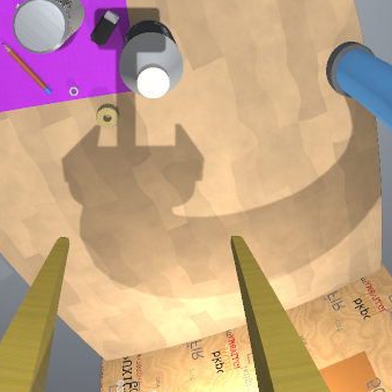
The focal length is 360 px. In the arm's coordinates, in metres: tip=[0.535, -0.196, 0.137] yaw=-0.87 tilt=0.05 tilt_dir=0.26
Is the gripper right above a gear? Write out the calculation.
Gear: at (108, 120)
Spot straight below the gripper: (144, 95)
Offset right in the image ≈ -0.054 m
Offset up in the image ≈ -0.103 m
Image right, in the arm's axes = (cos(yaw), sin(yaw)) = (cos(-0.87), sin(-0.87)) = (0.645, -0.764)
Image up, in the arm's axes = (-sin(yaw), cos(yaw)) = (0.764, 0.645)
Move = offset right * image right + offset up * image up = -0.054 * (0.645, -0.764) + (-0.103) * (0.764, 0.645) = (-0.114, -0.025) m
Goal = tip + move = (0.535, -0.196) + (-0.114, -0.025) = (0.421, -0.221) m
Distance to move = sqrt((-0.114)^2 + (-0.025)^2) = 0.117 m
Lined up (within 0.02 m)? 0.117 >= 0.02, so no
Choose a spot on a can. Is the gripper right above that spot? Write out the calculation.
Can: at (47, 21)
Spot straight below the gripper: (144, 95)
Offset right in the image ≈ -0.103 m
Offset up in the image ≈ 0.064 m
Image right, in the arm's axes = (cos(yaw), sin(yaw)) = (cos(-0.87), sin(-0.87)) = (0.645, -0.764)
Image up, in the arm's axes = (-sin(yaw), cos(yaw)) = (0.764, 0.645)
Move = offset right * image right + offset up * image up = -0.103 * (0.645, -0.764) + 0.064 * (0.764, 0.645) = (-0.018, 0.120) m
Goal = tip + move = (0.535, -0.196) + (-0.018, 0.120) = (0.517, -0.076) m
Distance to move = sqrt((-0.018)^2 + 0.120^2) = 0.121 m
Lined up (within 0.02 m)? 0.121 >= 0.02, so no
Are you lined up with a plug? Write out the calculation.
Plug: at (104, 28)
Spot straight below the gripper: (144, 95)
Offset right in the image ≈ -0.052 m
Offset up in the image ≈ 0.036 m
Image right, in the arm's axes = (cos(yaw), sin(yaw)) = (cos(-0.87), sin(-0.87)) = (0.645, -0.764)
Image up, in the arm's axes = (-sin(yaw), cos(yaw)) = (0.764, 0.645)
Move = offset right * image right + offset up * image up = -0.052 * (0.645, -0.764) + 0.036 * (0.764, 0.645) = (-0.006, 0.063) m
Goal = tip + move = (0.535, -0.196) + (-0.006, 0.063) = (0.529, -0.133) m
Distance to move = sqrt((-0.006)^2 + 0.063^2) = 0.063 m
Lined up (within 0.02 m)? 0.063 >= 0.02, so no
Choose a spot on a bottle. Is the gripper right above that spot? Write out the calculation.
Bottle: at (150, 56)
Spot straight below the gripper: (144, 95)
Offset right in the image ≈ 0.007 m
Offset up in the image ≈ 0.030 m
Image right, in the arm's axes = (cos(yaw), sin(yaw)) = (cos(-0.87), sin(-0.87)) = (0.645, -0.764)
Image up, in the arm's axes = (-sin(yaw), cos(yaw)) = (0.764, 0.645)
Move = offset right * image right + offset up * image up = 0.007 * (0.645, -0.764) + 0.030 * (0.764, 0.645) = (0.027, 0.014) m
Goal = tip + move = (0.535, -0.196) + (0.027, 0.014) = (0.562, -0.182) m
Distance to move = sqrt(0.027^2 + 0.014^2) = 0.030 m
Lined up (within 0.02 m)? 0.030 >= 0.02, so no
